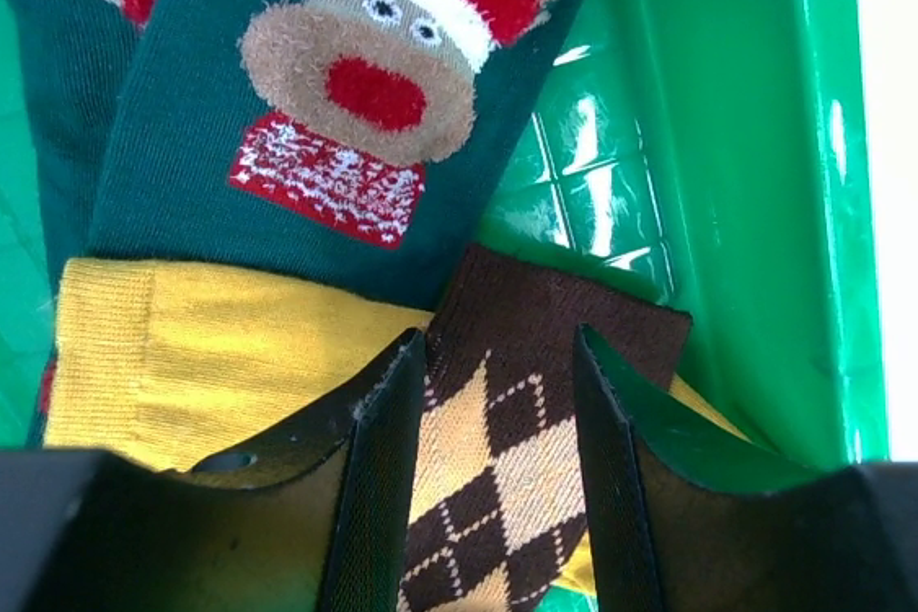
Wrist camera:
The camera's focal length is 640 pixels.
What distance separates the brown-and-tan argyle sock from the camera?
A: 9.6 centimetres
B: 2.6 centimetres
C: 5.0 centimetres
D: 18.4 centimetres
D: 18.4 centimetres
